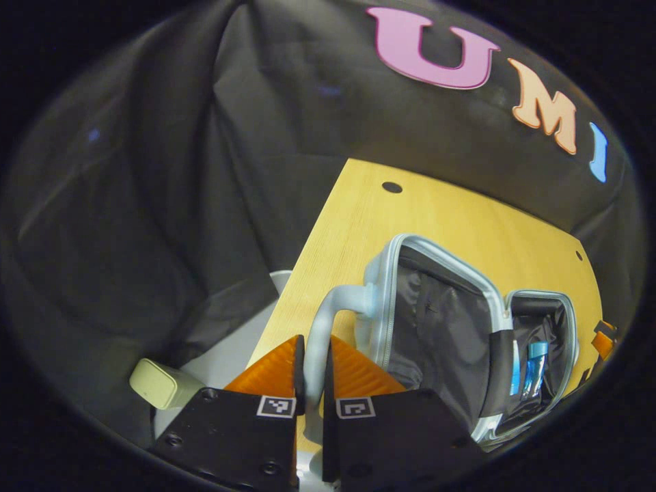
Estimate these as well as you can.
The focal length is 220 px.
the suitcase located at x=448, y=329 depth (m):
0.233
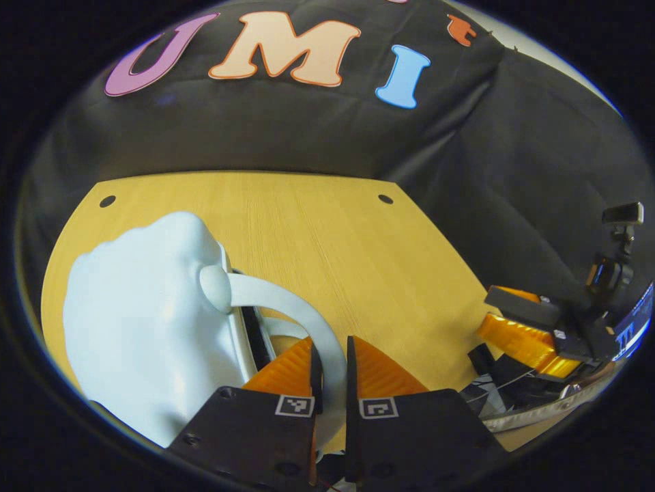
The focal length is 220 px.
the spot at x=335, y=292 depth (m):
0.376
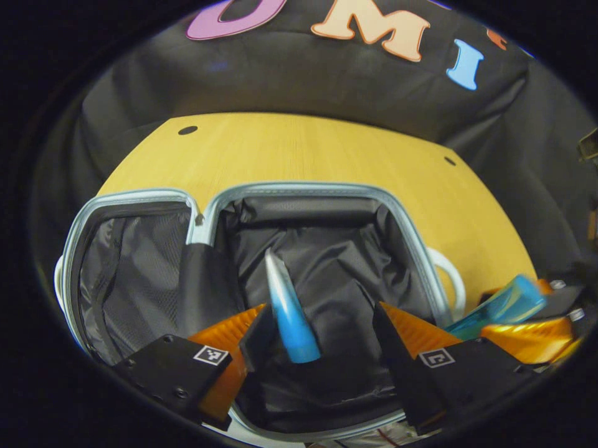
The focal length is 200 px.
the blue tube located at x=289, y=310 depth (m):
0.158
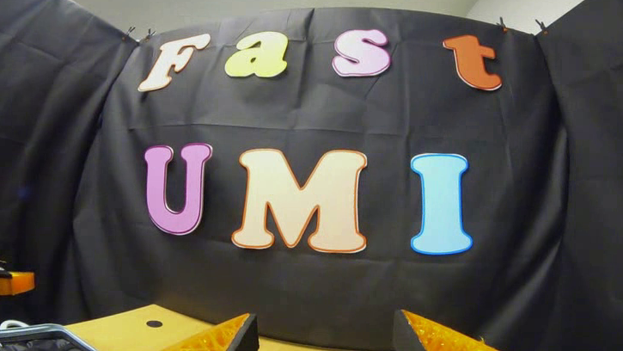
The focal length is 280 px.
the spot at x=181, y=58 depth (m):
0.998
